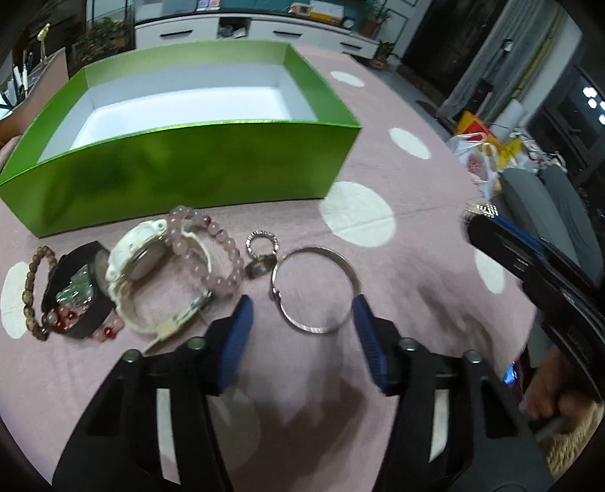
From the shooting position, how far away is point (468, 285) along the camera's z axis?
189mm

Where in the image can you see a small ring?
[261, 242]

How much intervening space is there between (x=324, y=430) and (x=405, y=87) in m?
2.641

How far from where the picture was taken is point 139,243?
0.095 meters

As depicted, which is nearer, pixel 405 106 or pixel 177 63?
pixel 177 63

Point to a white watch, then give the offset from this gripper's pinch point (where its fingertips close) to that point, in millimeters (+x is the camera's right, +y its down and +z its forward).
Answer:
(146,270), offset (-93, -16, -15)

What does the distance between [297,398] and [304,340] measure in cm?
3.7

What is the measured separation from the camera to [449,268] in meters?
0.191

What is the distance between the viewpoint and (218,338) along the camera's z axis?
0.263 feet

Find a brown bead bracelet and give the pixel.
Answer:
(32,280)

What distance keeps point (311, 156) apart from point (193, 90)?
0.721 feet

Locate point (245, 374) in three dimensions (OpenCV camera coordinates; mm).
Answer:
(-32, 76, 113)

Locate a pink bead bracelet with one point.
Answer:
(211, 246)

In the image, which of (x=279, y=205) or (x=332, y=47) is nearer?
(x=279, y=205)

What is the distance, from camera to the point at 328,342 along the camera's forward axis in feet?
0.442

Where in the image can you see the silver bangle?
(316, 289)

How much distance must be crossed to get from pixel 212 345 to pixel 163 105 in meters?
0.271

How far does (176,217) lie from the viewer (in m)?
0.113

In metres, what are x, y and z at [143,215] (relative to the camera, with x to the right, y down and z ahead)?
(-0.114, -0.018, 0.137)

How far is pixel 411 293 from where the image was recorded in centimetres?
16.7

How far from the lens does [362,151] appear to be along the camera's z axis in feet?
0.788

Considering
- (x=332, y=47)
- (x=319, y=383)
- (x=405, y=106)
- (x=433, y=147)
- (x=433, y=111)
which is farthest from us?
(x=433, y=111)

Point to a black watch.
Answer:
(75,291)
